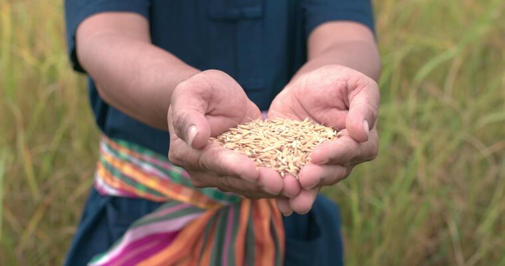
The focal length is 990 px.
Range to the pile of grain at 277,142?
In this image, the depth of the pile of grain at 277,142 is roughly 34.9 inches.

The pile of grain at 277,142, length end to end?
Based on the photo, the length of the pile of grain at 277,142 is estimated at 4.3 inches.

